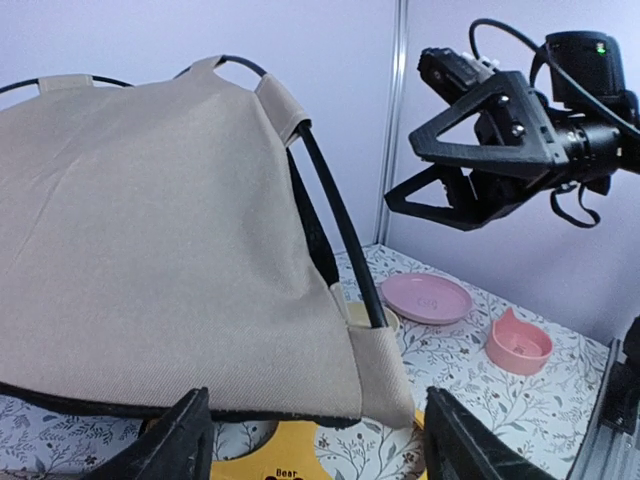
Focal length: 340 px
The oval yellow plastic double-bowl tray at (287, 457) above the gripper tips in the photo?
no
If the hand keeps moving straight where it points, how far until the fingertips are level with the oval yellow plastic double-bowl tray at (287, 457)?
10.5 cm
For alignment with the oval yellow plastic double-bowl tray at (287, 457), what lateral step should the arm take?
3.0 cm to the left
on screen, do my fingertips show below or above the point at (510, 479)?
above
